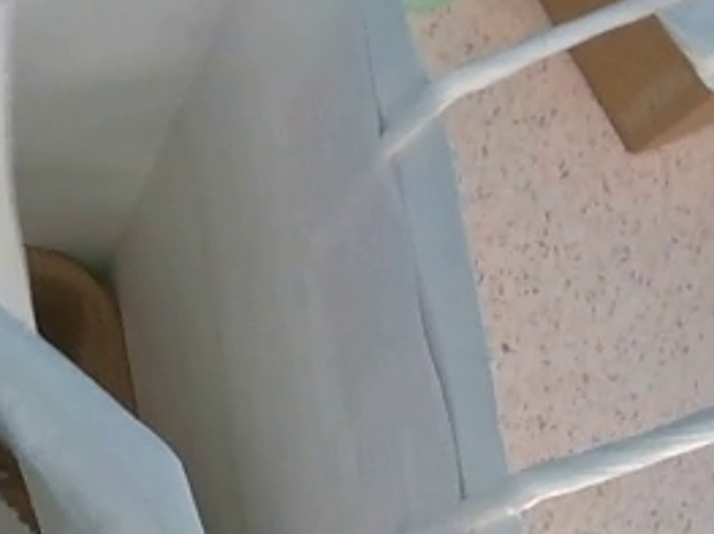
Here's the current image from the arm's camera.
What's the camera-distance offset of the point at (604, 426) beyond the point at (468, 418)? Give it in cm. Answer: 33.1
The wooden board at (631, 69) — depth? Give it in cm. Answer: 54.1
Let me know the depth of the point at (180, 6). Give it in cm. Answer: 24.2
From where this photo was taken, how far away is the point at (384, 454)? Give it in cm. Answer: 19.1
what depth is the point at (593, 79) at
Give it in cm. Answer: 56.5
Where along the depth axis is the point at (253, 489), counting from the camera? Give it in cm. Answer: 26.3
